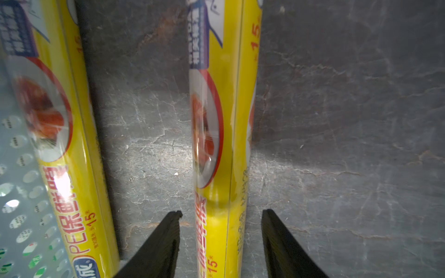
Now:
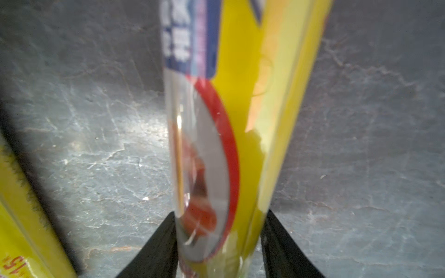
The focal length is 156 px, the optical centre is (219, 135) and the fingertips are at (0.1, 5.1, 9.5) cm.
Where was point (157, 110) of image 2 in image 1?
[186, 105]
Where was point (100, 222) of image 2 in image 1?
[142, 198]
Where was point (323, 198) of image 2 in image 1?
[307, 166]
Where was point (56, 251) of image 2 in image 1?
[110, 225]
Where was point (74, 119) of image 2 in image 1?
[137, 115]
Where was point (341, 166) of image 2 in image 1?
[313, 136]
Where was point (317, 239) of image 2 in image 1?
[312, 208]
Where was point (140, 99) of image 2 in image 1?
[176, 99]
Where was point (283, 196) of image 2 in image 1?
[275, 166]
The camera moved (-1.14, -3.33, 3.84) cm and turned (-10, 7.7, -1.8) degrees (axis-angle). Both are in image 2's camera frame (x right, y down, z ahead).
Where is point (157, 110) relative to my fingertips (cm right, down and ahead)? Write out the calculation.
In image 1: (186, 105)
Lens distortion: small
Corrected for the turn = (186, 105) rotated by (10, -7.7, 1.8) degrees = (162, 72)
Parallax in y = 72 - 110 = -38 px
Pixels from centre = 72 - 135 = -63 px
Depth = (focal length * move down - pixels from centre * move ahead) / parallax = (156 * (-3.33) - (-63) * 3.84) / (-38) = (-519.48 - (-241.92)) / (-38) = -277.56 / (-38) = 7.3 cm
Right of the camera = (x - centre x) * depth / focal length = (157 - 219) * 7.3 / 156 = -2.9 cm
Down from the camera = (y - centre y) * depth / focal length = (110 - 135) * 7.3 / 156 = -1.2 cm
Offset = (right, down, depth) - fingertips = (-2.9, -1.2, 7.3) - (0.1, 5.1, 9.5) = (-3.0, -6.3, -2.2) cm
Between the fingers? no
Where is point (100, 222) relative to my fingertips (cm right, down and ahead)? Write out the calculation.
In image 1: (142, 198)
Lens distortion: small
Corrected for the turn = (142, 198) rotated by (10, -7.7, 1.8) degrees = (117, 169)
Parallax in y = 169 - 222 = -53 px
Pixels from centre = 169 - 135 = 34 px
Depth = (focal length * move down - pixels from centre * move ahead) / parallax = (156 * (-3.33) - 34 * 3.84) / (-53) = (-519.48 - 130.56) / (-53) = -650.04 / (-53) = 12.3 cm
Right of the camera ~ -9.4 cm
Down from the camera ~ 6.5 cm
Offset = (right, down, depth) - fingertips = (-9.4, 6.5, 12.3) - (0.1, 5.1, 9.5) = (-9.5, 1.4, 2.8) cm
Between the fingers? no
